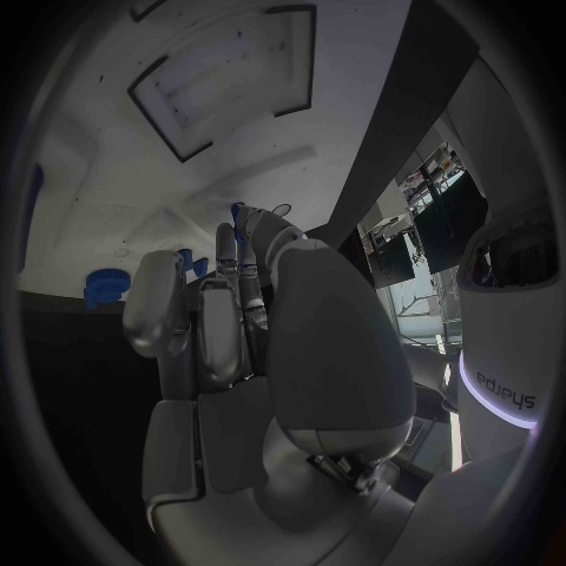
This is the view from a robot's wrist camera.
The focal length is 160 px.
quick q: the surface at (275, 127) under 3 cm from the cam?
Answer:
no
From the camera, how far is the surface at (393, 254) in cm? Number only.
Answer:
137.1
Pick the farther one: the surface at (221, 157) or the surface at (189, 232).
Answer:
surface at (189, 232)
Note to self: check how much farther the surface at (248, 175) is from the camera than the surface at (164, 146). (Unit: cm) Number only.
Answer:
4.5
